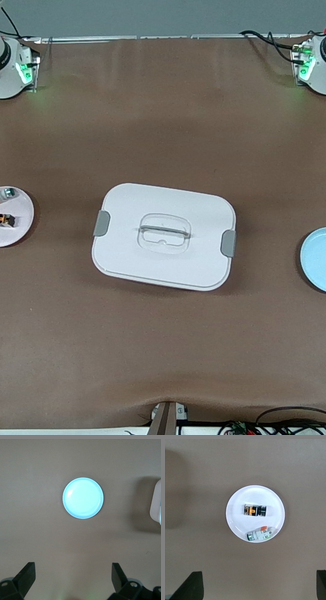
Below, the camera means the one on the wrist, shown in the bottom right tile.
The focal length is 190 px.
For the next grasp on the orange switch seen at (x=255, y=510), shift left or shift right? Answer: left
